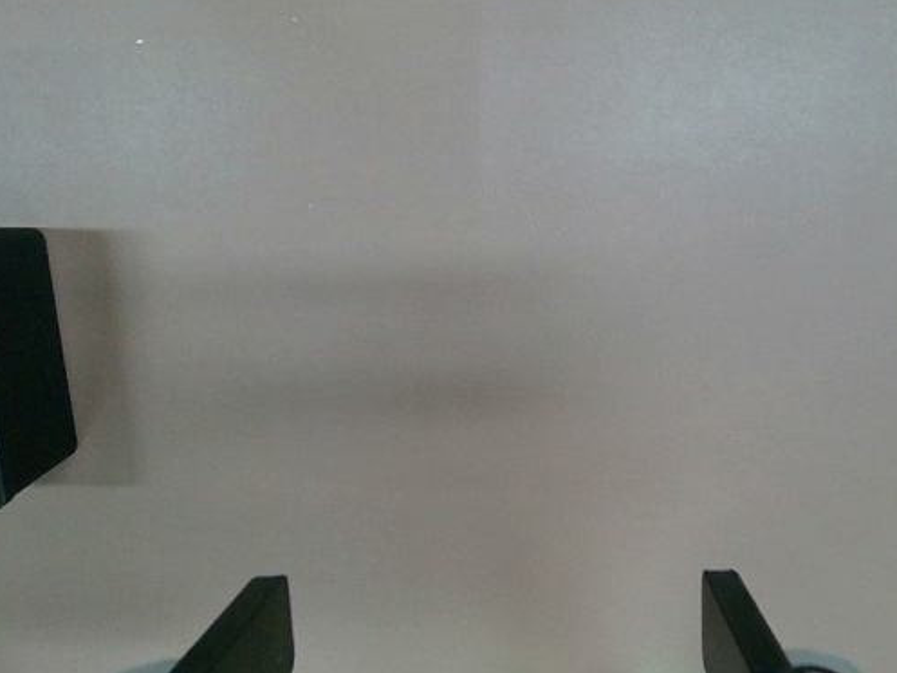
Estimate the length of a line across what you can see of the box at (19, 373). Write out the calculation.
True size ≈ 23.0 cm
Edge pixels: (19, 228), (19, 491)
Size in pixels = 491 - 228 = 263 px
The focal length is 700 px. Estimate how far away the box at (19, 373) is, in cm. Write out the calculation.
Depth = focal length * true size / size in pixels = 700 * 23.0 / 263 = 61.2 cm
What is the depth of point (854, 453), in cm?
63.5
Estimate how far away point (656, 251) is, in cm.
60.8
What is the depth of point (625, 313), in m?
0.621
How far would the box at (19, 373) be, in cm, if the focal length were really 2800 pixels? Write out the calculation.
Depth = focal length * true size / size in pixels = 2800 * 23.0 / 263 = 244.9 cm
